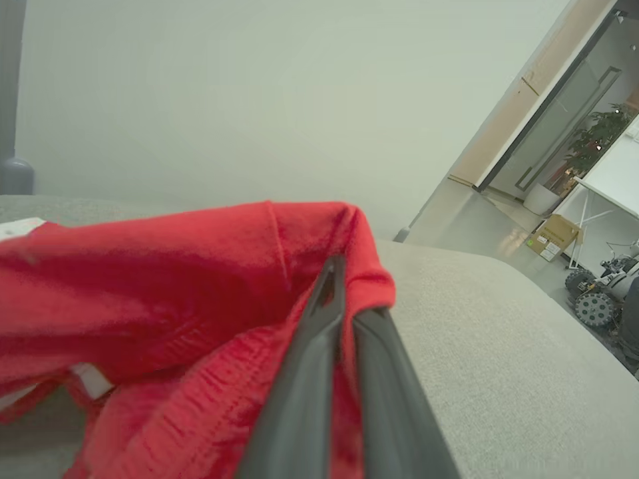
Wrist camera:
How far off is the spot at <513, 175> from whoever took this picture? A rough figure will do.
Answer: Estimated at 386 cm.
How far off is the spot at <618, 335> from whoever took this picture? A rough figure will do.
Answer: Estimated at 165 cm.
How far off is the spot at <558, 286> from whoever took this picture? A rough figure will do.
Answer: Estimated at 228 cm.
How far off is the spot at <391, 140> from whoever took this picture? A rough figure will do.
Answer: Estimated at 79 cm.
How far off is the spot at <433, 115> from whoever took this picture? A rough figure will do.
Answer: Estimated at 79 cm.
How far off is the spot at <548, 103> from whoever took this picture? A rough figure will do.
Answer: Estimated at 329 cm.
